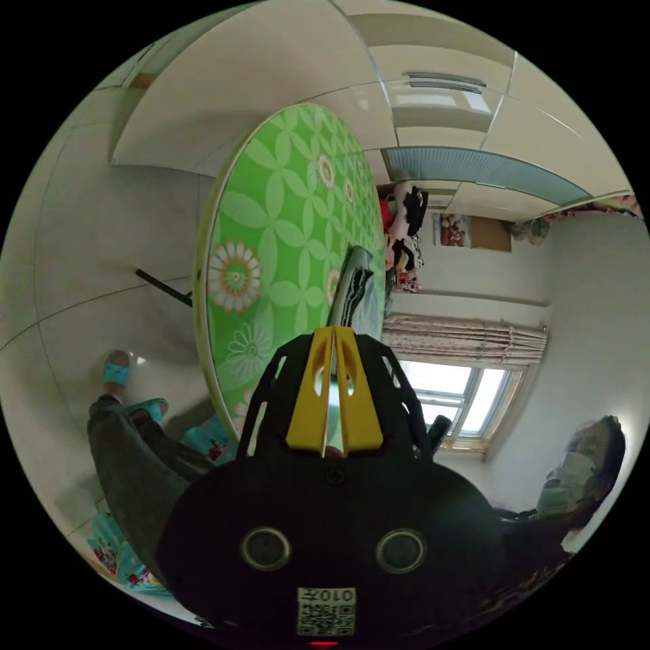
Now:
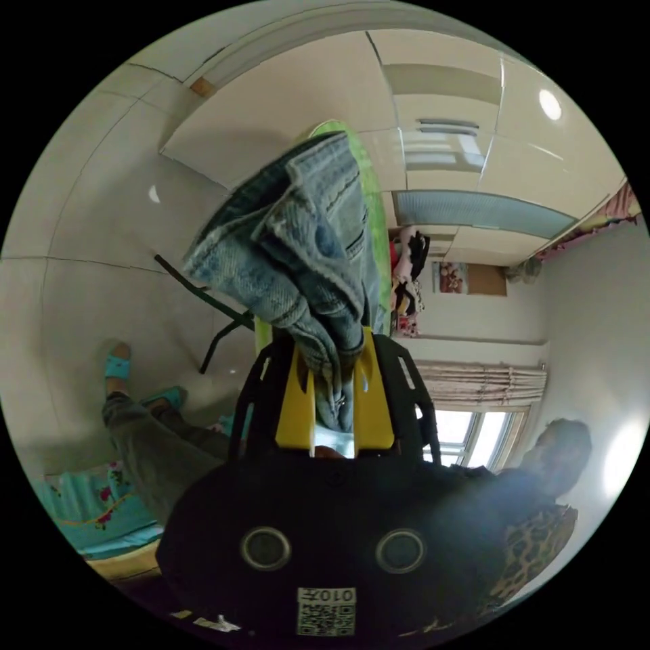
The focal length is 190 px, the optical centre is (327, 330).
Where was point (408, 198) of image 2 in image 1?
[401, 154]
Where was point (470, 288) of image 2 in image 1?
[473, 242]
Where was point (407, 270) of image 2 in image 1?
[404, 230]
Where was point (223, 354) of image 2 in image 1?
hidden
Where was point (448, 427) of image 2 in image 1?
[448, 380]
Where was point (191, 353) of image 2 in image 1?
[196, 353]
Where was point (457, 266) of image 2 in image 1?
[459, 218]
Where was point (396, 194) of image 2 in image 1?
[386, 151]
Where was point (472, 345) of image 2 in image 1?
[474, 301]
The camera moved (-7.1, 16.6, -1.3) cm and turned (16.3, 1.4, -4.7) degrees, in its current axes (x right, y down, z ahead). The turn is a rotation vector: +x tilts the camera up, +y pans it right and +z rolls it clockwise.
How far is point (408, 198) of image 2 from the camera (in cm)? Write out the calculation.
Match in image 1: (401, 154)
Lens distortion: too large to triangulate
Depth ≈ 97.8 cm
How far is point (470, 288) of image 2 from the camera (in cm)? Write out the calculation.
Match in image 1: (473, 242)
Lens distortion: too large to triangulate
Depth ≈ 212.6 cm
